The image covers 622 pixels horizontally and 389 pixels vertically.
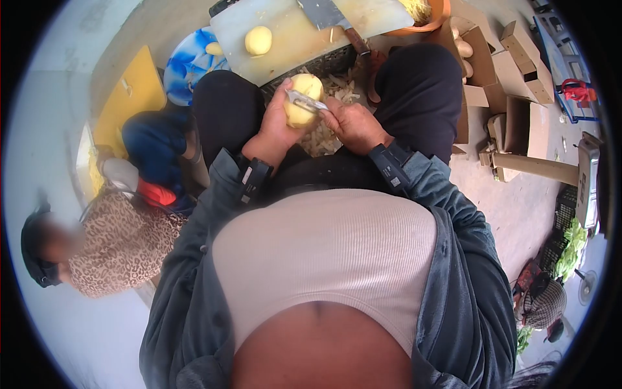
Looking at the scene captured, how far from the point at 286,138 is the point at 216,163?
4.84 inches

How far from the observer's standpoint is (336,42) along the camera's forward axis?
419 mm

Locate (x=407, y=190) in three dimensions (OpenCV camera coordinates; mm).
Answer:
(148, 2, 271)

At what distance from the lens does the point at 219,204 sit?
0.28 meters

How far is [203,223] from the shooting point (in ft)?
0.88

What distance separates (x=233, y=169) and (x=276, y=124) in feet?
0.33

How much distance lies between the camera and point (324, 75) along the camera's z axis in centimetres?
64.2

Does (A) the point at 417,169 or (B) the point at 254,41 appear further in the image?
(B) the point at 254,41

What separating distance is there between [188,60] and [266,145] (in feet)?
2.75

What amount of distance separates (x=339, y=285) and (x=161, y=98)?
0.73 m

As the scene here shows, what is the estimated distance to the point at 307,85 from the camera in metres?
0.31

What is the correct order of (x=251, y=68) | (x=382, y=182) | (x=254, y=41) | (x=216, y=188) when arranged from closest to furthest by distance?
(x=382, y=182) < (x=216, y=188) < (x=254, y=41) < (x=251, y=68)

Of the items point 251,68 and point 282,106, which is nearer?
point 282,106

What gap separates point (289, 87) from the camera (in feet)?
0.98

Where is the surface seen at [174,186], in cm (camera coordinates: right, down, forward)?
(-41.9, -0.9, 52.5)

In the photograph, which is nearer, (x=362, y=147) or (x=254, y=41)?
(x=362, y=147)

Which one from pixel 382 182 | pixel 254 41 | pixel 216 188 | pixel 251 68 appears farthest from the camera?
pixel 251 68

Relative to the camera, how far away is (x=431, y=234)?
15.8 cm

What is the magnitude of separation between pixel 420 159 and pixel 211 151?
0.36 metres

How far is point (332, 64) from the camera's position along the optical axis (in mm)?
578

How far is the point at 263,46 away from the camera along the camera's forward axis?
407 millimetres

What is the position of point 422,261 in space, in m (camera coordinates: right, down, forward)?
(0.098, 0.062, 0.142)

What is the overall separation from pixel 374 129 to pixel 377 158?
65mm
